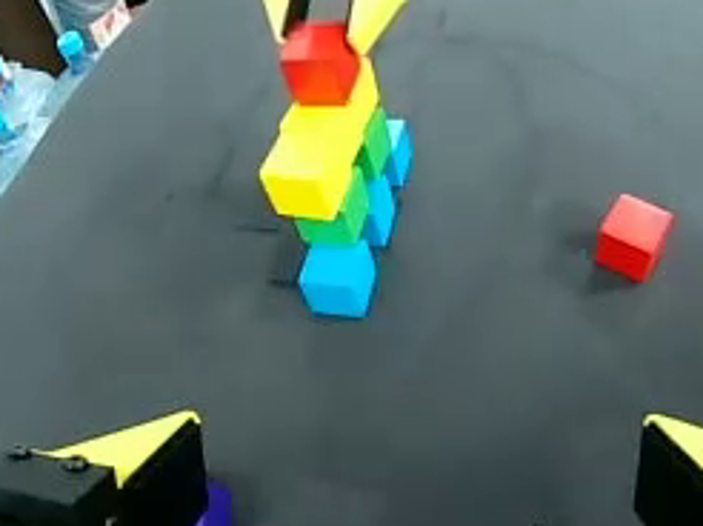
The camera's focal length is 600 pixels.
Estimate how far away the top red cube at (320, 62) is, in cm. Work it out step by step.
True size ≈ 4.0 cm
Edge pixels: (320, 24), (320, 104)
Size in pixels = 104 - 24 = 80 px
Depth = focal length · true size / size in pixels = 600 · 4.0 / 80 = 30.0 cm
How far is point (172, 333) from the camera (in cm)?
32.5
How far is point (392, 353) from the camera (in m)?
0.30
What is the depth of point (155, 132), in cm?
44.7
